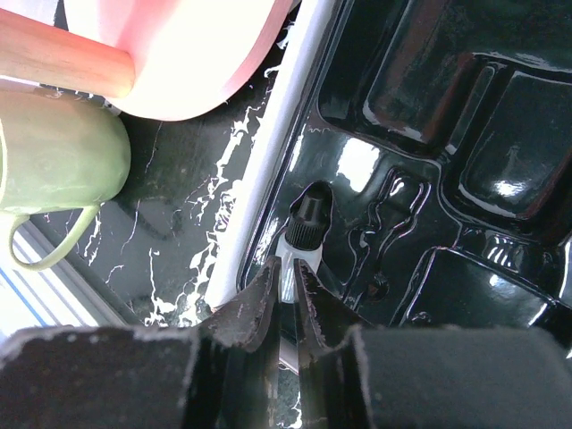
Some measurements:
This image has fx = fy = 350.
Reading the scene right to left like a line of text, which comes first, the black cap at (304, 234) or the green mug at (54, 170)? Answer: the black cap
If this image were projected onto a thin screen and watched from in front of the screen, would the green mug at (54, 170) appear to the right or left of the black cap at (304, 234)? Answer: left
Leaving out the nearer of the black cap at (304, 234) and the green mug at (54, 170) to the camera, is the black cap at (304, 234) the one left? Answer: no
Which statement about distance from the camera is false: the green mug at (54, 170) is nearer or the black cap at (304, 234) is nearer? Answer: the green mug is nearer
